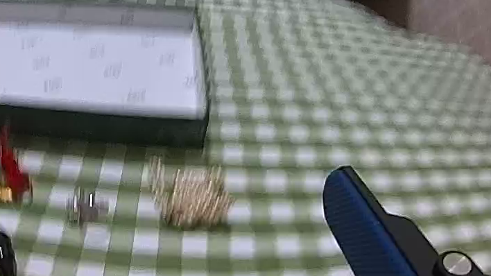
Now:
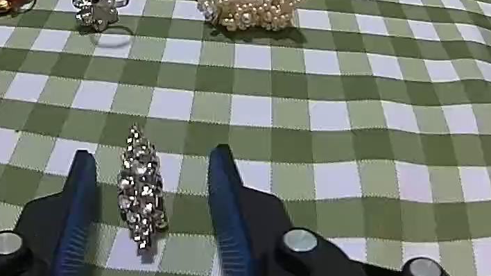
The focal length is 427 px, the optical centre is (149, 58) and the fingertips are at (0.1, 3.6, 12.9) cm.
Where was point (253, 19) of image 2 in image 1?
[194, 219]
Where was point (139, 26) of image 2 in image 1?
[114, 219]
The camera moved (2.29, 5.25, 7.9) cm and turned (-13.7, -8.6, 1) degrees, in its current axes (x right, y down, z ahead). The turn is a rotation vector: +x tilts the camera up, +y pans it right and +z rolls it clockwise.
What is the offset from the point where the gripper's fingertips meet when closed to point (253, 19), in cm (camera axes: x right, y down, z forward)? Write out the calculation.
Same point in image 1: (194, 219)
Lens distortion: too large to triangulate
Depth ≈ 17.4 cm
Right of the camera ≈ 4.4 cm
Down from the camera ≈ -1.6 cm
Offset = (right, down, depth) − fingertips = (4.4, -1.6, 17.4) − (0.1, 3.6, 12.9) = (4.3, -5.2, 4.5) cm
Between the fingers? no
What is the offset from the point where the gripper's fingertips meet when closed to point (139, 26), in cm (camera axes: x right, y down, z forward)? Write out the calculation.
Same point in image 1: (114, 219)
Lens distortion: too large to triangulate
Depth ≈ 18.8 cm
Right of the camera = (x − centre x) × depth / focal length = (139 − 149) × 18.8 / 427 = -0.4 cm
Down from the camera = (y − centre y) × depth / focal length = (26 − 58) × 18.8 / 427 = -1.4 cm
Offset = (right, down, depth) − fingertips = (-0.4, -1.4, 18.8) − (0.1, 3.6, 12.9) = (-0.5, -5.0, 5.9) cm
Between the fingers? no
